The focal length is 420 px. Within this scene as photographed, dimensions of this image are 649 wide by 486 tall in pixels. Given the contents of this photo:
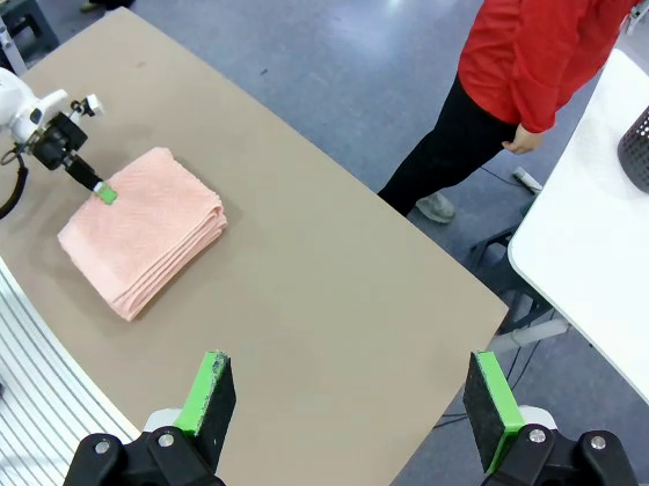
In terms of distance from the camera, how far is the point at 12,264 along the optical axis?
2.107 feet

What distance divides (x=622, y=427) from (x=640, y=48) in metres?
3.122

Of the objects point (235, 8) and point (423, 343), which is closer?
point (423, 343)

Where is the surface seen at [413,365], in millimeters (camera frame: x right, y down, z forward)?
(151, 208, 683)

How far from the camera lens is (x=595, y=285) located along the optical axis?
2.634ft

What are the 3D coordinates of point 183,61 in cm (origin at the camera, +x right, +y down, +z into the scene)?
(-32.0, -41.2, 85.5)

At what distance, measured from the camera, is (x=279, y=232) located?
2.419 feet

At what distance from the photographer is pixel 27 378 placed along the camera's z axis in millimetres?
698

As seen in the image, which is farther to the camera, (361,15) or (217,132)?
(361,15)

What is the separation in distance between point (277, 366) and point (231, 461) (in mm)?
174

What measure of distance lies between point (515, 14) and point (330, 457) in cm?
89.6

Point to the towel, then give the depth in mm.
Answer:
(141, 229), 648 mm

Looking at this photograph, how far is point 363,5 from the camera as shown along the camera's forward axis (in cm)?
228.9

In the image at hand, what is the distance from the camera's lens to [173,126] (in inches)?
31.09

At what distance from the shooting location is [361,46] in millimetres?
2135

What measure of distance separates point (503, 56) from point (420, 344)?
62.5 centimetres

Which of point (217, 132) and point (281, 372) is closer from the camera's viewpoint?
point (281, 372)

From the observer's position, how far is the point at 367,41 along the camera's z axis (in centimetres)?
216.3
